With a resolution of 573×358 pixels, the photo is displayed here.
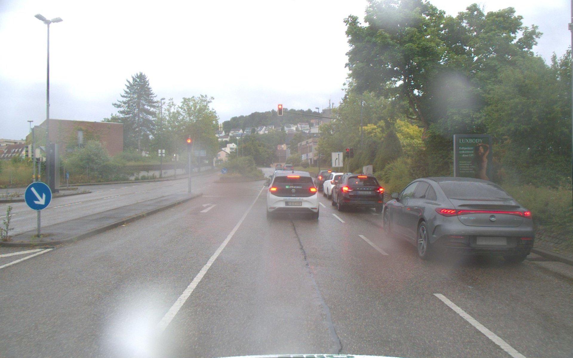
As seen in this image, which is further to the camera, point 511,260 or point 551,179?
point 551,179

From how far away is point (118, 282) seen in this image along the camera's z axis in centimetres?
670

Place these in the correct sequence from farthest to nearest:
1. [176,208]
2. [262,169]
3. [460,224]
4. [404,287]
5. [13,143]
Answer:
[262,169], [176,208], [13,143], [460,224], [404,287]

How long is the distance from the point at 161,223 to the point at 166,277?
24.7 ft

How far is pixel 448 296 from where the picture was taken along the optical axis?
20.2 feet

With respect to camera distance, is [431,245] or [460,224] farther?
[431,245]

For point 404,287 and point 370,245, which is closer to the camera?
point 404,287

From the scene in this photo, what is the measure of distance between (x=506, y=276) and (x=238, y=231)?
6873 mm

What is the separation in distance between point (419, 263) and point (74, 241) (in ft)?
23.7

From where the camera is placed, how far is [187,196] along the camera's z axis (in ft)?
84.7

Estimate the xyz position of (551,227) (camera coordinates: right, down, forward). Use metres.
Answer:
(5.78, 1.09, 10.71)

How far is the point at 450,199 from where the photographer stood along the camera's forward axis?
8538mm

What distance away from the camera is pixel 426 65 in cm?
2070

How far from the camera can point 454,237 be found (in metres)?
8.07

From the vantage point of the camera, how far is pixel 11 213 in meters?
9.98

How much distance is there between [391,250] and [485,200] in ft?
7.44

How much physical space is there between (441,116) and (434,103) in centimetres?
77

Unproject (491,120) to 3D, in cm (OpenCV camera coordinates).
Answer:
(622, -165, 1497)

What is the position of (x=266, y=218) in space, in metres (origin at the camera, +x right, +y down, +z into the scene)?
(-0.80, 1.35, 15.89)

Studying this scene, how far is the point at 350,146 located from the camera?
162 ft

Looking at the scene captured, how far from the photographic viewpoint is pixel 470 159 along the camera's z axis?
18028 mm

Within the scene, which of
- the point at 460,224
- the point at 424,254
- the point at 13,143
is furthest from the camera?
the point at 13,143

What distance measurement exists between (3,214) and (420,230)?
28.0ft
